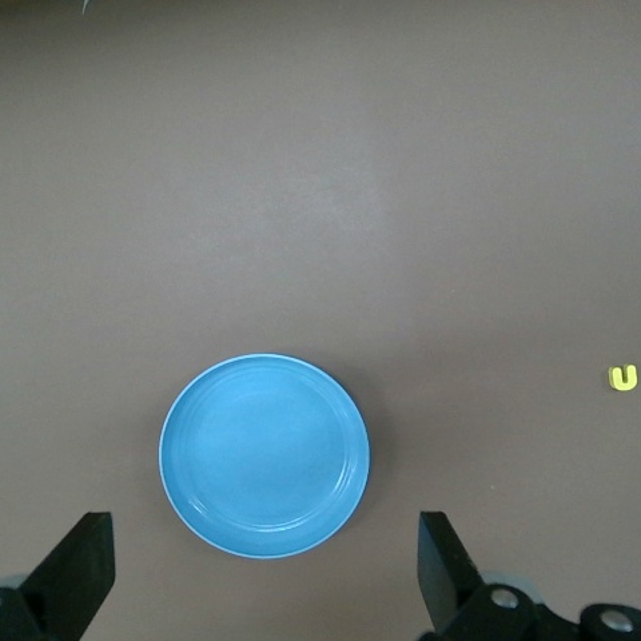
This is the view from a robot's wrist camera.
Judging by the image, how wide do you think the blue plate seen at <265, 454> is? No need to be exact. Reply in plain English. The estimated width of the blue plate seen at <265, 454> is 8 in.
